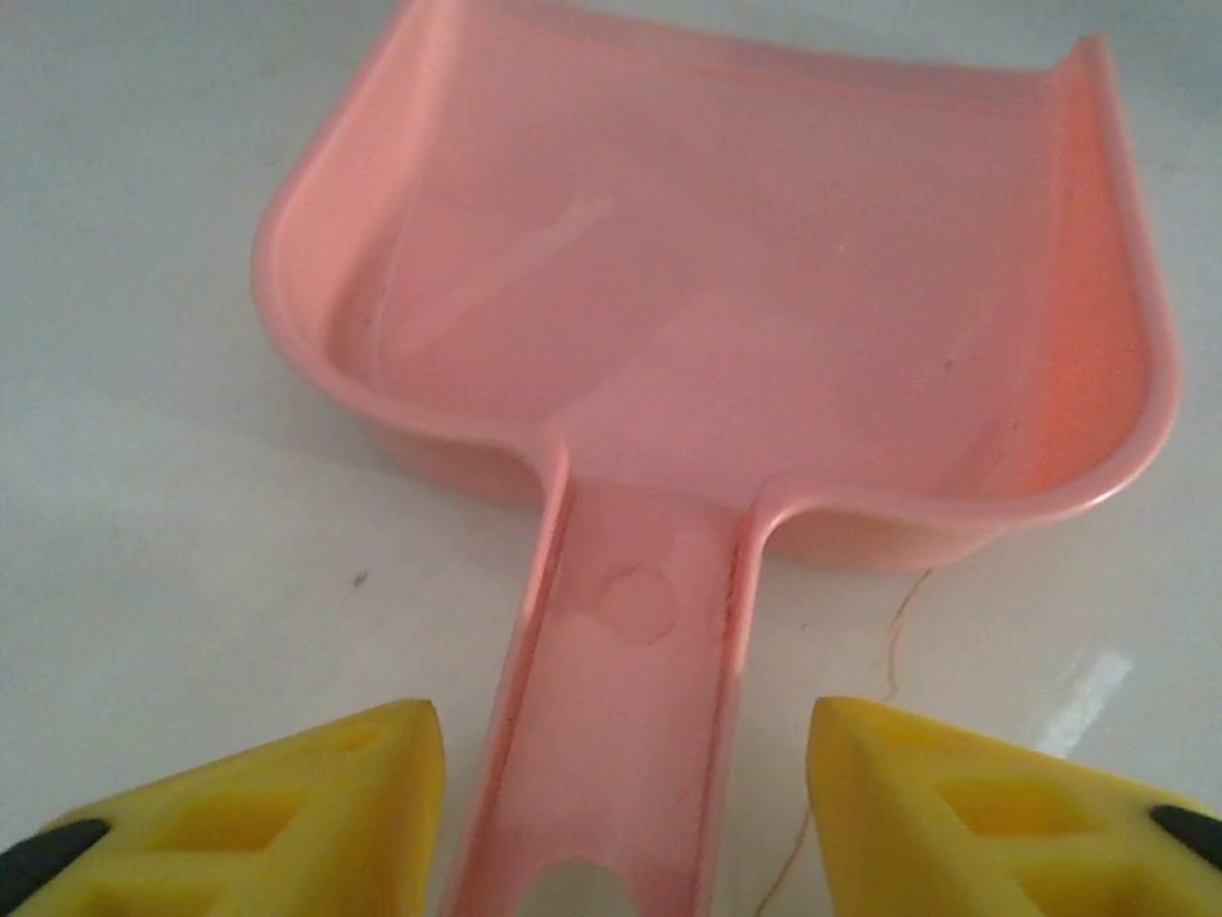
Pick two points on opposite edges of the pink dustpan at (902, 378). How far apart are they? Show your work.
Physical size ≈ 12.7 cm
Edges: (450, 481), (1165, 319)
Size in the image = √((1165 - 450)² + (481 - 319)²) = 733 px
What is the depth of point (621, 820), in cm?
10.2
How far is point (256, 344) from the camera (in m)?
0.141
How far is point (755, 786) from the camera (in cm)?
11.0
